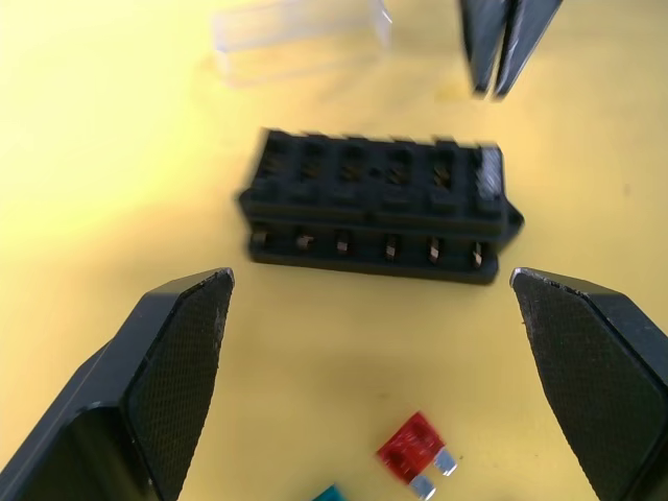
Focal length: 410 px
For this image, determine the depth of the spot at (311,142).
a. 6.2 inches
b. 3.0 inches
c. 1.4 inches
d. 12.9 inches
a. 6.2 inches
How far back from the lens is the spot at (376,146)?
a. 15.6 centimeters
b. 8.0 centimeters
a. 15.6 centimeters
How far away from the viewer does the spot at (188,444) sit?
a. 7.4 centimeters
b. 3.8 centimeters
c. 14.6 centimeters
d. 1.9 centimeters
a. 7.4 centimeters
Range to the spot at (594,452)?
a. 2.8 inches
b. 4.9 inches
a. 2.8 inches
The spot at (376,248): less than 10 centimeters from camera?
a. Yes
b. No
b. No
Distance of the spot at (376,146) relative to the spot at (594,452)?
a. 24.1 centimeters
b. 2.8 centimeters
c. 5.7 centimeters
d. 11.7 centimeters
d. 11.7 centimeters
